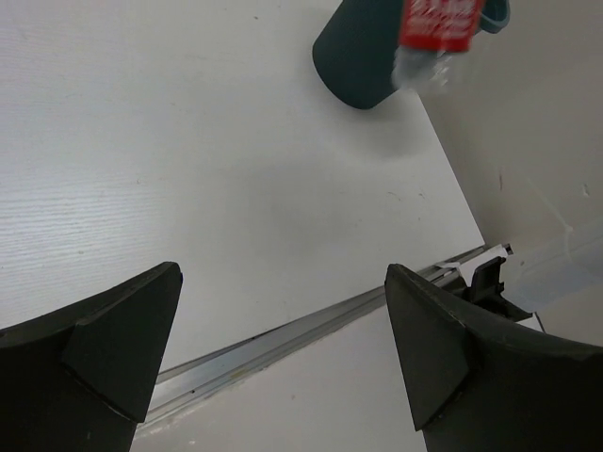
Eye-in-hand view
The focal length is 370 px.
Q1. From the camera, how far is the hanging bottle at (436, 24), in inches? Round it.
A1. 12 in

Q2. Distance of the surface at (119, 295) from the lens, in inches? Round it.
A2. 4 in

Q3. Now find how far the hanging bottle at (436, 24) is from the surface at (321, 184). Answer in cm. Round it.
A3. 29 cm

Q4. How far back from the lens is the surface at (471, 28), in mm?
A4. 299 mm

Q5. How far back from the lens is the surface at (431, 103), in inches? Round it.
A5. 34 in

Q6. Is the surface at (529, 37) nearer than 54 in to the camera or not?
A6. yes

